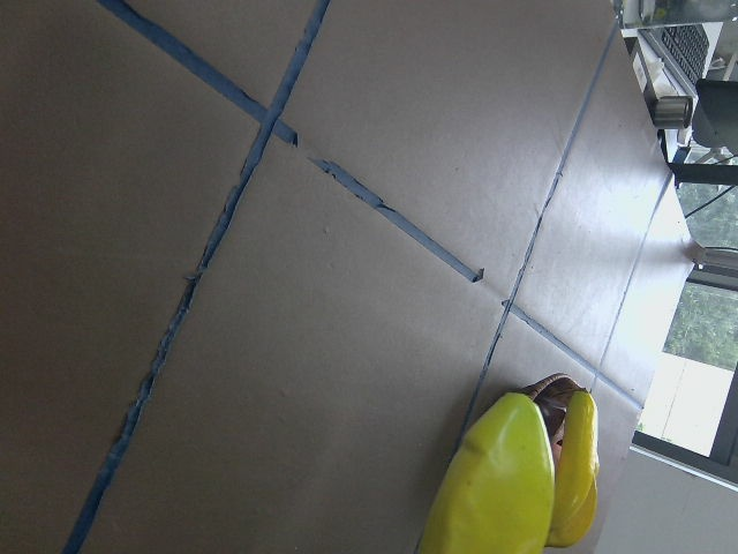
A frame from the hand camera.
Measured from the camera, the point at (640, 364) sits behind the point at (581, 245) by 36 centimeters.
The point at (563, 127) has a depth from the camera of 64 centimeters.
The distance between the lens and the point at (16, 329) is 26 centimeters.
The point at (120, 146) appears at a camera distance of 28 centimeters.
